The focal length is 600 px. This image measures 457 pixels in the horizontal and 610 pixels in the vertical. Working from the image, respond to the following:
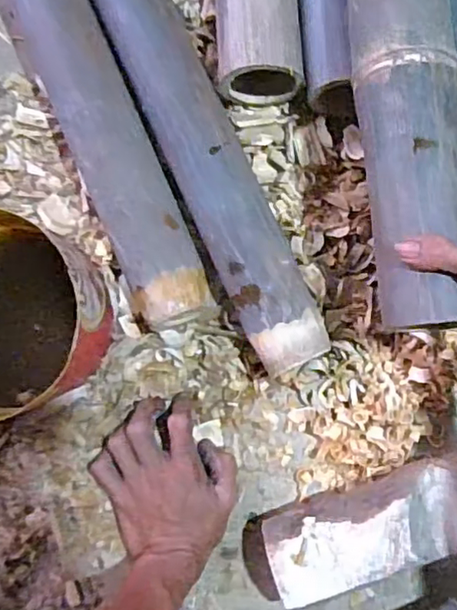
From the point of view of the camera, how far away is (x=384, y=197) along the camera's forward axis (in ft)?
1.295

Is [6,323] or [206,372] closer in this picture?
[206,372]

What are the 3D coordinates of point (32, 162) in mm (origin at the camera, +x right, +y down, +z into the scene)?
(-165, -126, 556)

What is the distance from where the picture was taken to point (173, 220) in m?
0.490

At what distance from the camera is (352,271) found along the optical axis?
51.0 centimetres

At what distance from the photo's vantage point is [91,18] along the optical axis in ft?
1.689

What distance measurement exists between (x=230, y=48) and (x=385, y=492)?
1.211 ft

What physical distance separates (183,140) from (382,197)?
17.5 centimetres

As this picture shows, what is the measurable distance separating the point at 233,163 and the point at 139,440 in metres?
0.231

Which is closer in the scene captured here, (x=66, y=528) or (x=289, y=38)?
(x=289, y=38)

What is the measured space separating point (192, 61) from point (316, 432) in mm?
327

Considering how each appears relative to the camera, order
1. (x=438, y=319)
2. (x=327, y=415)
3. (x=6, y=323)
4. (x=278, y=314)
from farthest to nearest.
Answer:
(x=6, y=323) → (x=327, y=415) → (x=278, y=314) → (x=438, y=319)

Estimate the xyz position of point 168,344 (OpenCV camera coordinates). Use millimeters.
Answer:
(-46, 32, 526)

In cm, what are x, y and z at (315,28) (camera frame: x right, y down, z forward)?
(7.2, -22.3, 47.0)

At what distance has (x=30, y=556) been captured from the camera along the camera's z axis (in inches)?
21.32

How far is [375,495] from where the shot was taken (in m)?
0.466

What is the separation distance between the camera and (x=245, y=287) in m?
0.472

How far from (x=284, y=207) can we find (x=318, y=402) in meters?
0.172

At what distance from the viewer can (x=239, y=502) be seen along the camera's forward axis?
0.525 metres

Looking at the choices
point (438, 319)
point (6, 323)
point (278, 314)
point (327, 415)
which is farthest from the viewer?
point (6, 323)

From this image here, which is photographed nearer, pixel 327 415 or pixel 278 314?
pixel 278 314

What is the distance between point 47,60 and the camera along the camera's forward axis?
504 millimetres

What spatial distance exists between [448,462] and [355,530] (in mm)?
89
